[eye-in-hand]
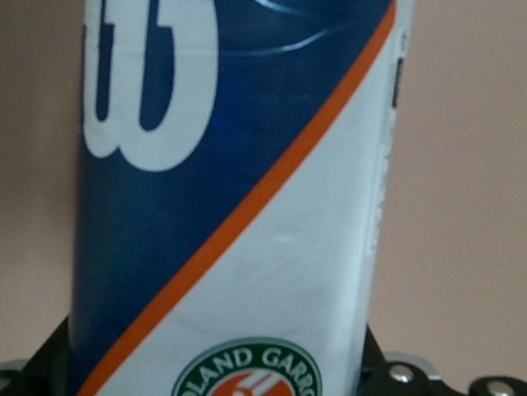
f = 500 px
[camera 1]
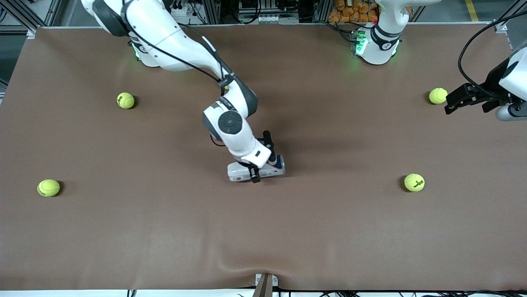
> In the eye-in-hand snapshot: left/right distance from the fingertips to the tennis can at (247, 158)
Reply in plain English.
Relative to the jaws, the side-to-side position of the tennis can at (247, 158) is 0.4 inches to the right.
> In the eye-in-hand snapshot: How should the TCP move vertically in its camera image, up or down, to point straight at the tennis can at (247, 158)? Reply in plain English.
In image space, the end effector points at the tennis can at (247, 158) after moving up.
